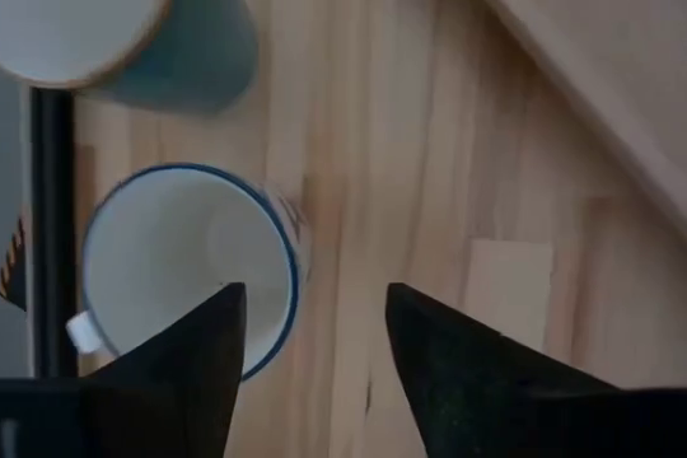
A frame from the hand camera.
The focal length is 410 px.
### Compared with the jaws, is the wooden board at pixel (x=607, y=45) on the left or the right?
right

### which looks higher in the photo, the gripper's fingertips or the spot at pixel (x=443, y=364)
the gripper's fingertips

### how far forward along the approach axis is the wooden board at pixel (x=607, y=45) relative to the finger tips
about 7.7 centimeters

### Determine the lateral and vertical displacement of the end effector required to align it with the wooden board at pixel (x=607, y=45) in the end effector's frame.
right: 11.3 centimeters, then up: 7.0 centimeters

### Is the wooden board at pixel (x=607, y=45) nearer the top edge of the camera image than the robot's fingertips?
yes

